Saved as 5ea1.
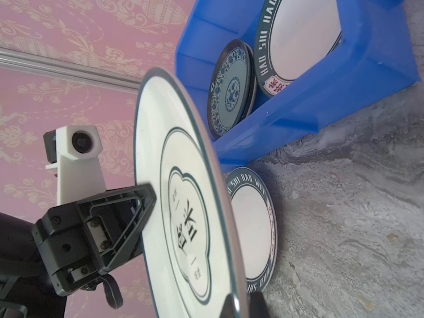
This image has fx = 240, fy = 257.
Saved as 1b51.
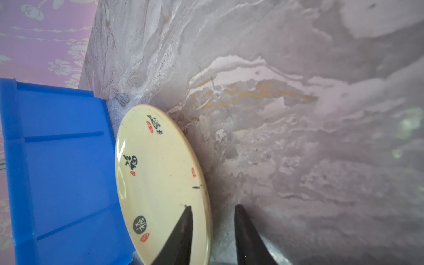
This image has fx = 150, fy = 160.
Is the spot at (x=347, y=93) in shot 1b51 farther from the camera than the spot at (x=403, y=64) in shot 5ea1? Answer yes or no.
No.

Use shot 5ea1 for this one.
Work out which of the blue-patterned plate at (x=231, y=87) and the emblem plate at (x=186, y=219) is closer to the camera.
emblem plate

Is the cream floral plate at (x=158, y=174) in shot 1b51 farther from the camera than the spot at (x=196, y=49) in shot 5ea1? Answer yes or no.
No.

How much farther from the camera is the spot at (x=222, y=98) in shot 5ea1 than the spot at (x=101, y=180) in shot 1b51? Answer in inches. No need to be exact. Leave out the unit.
10

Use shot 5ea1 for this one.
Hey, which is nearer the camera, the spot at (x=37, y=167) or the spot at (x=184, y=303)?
spot at (x=184, y=303)

